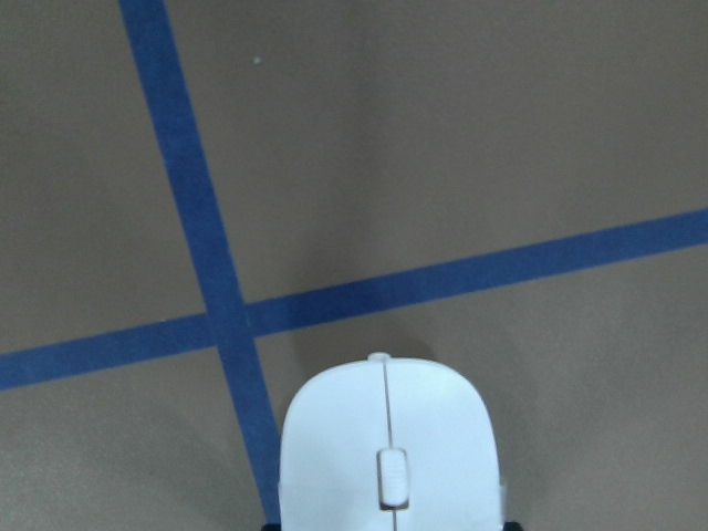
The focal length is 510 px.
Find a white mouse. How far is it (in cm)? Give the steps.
Location: (384, 441)
Edge pixels: (282, 441), (493, 441)
Apparent span = 493 - 282 = 211 px
Physical span ≈ 5.0 cm
Depth = focal length * physical span / apparent span = 510 * 5.0 / 211 = 12.1 cm
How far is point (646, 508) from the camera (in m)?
0.166
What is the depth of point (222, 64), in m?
0.123
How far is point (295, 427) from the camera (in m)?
0.121
